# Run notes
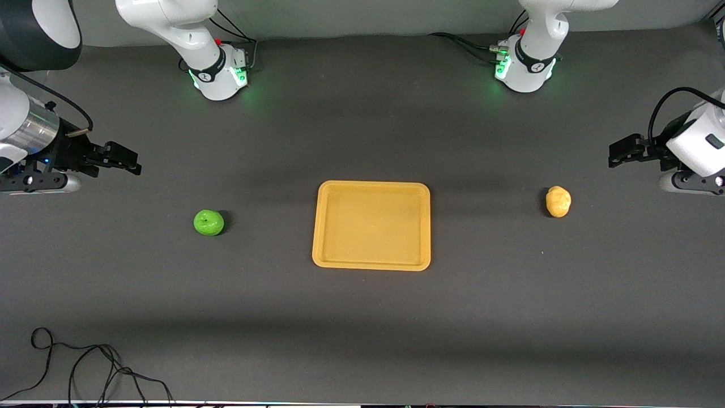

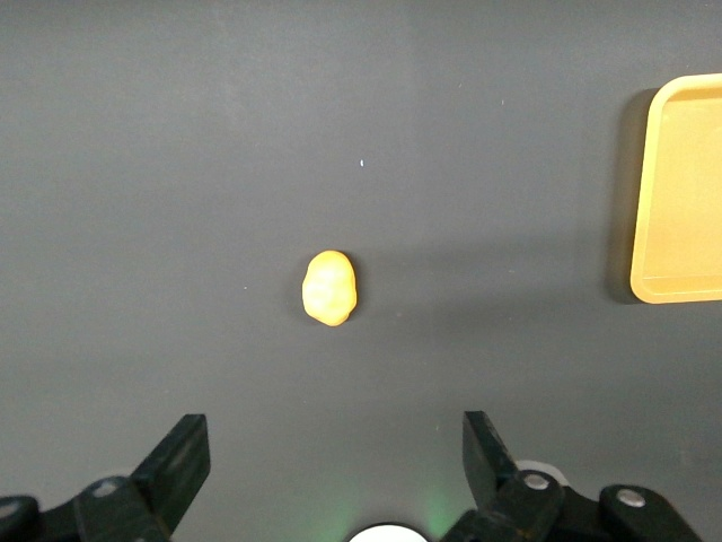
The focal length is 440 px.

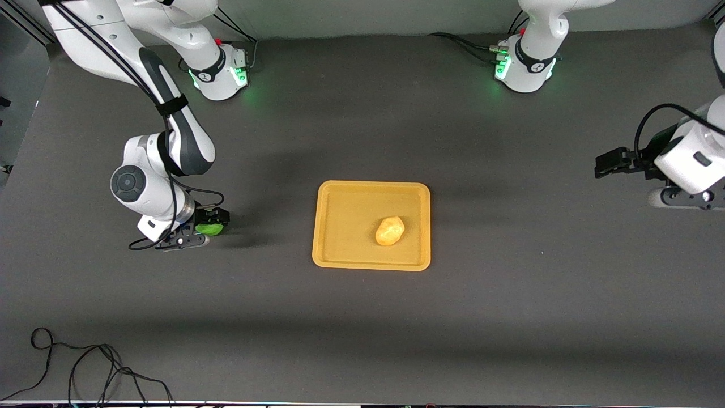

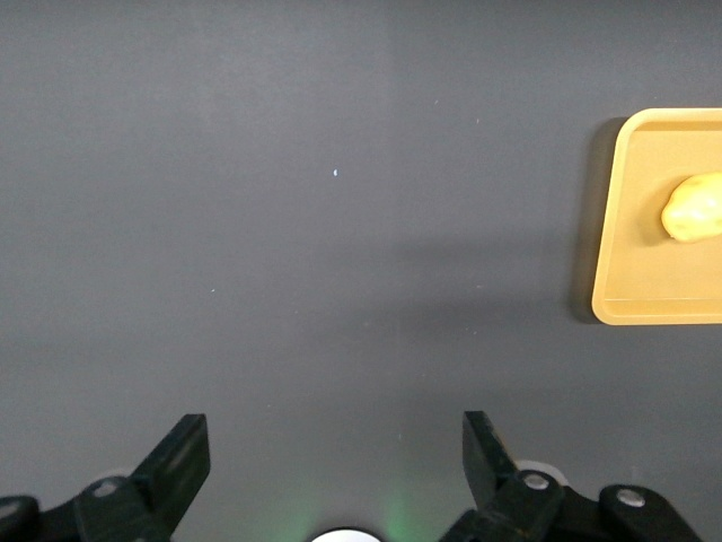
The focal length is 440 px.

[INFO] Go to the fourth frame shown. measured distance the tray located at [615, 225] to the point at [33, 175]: 0.713 metres
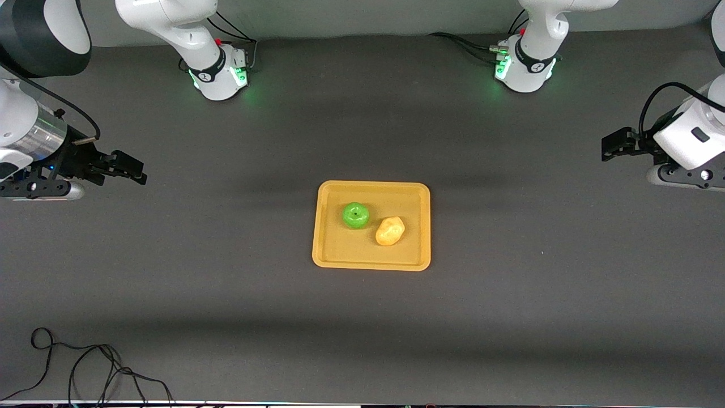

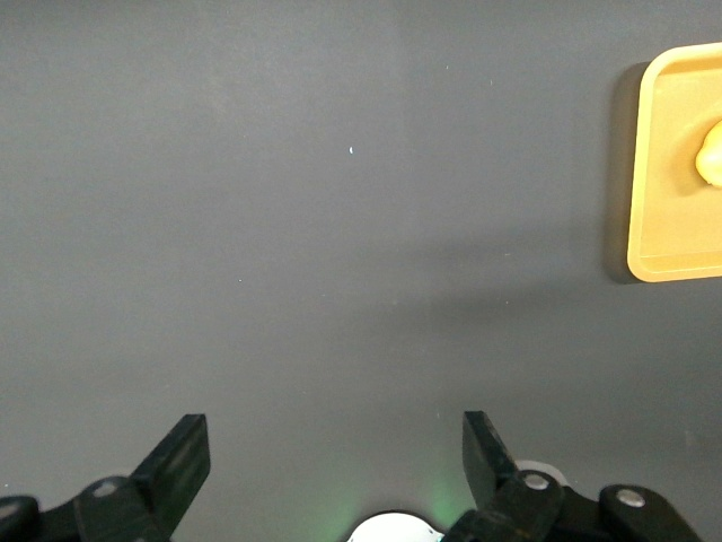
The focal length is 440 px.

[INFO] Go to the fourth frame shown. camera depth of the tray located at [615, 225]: 0.538 metres
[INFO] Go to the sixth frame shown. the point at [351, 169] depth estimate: 0.532 metres
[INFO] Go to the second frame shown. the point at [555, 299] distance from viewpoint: 0.575 metres
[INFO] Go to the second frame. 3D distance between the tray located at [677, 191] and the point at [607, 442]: 0.363 metres
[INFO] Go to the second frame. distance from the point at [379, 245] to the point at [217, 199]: 0.211 metres
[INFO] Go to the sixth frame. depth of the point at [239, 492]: 0.675 metres
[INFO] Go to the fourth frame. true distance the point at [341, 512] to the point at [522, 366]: 0.359 metres
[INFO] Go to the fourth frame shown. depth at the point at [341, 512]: 0.676 metres
